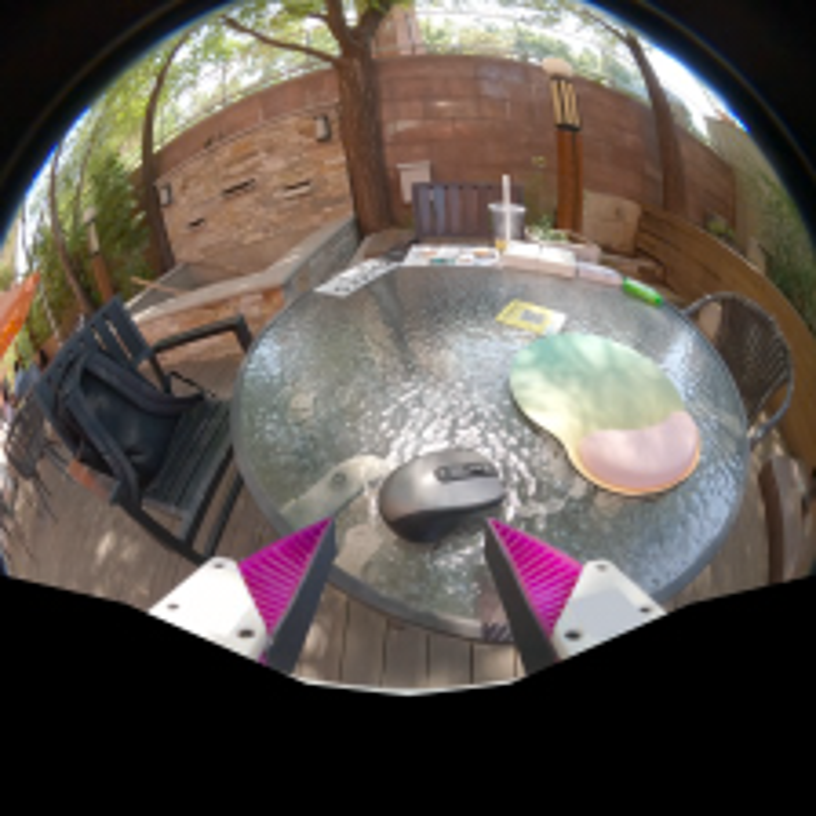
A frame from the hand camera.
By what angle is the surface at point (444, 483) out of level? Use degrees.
12°
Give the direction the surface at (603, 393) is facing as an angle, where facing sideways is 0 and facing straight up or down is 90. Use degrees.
89°
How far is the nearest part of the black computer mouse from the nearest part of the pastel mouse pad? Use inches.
3 in
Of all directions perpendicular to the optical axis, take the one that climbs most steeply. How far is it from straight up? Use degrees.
44°
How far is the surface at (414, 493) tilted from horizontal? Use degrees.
14°
